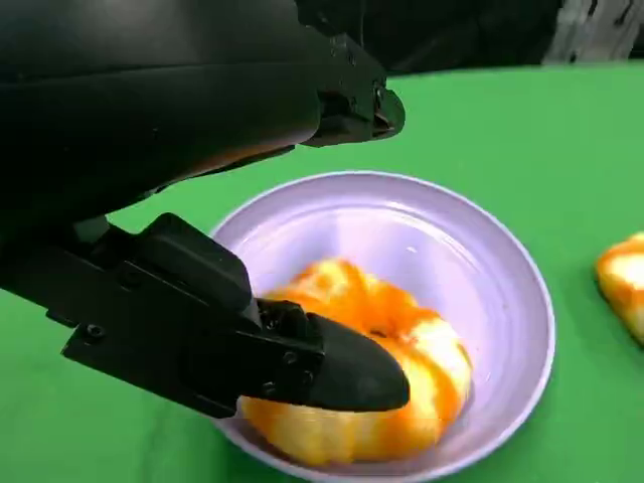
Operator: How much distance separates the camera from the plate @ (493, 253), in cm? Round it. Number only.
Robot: 25
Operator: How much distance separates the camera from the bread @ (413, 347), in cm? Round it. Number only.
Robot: 18
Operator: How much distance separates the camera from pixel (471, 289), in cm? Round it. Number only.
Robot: 24
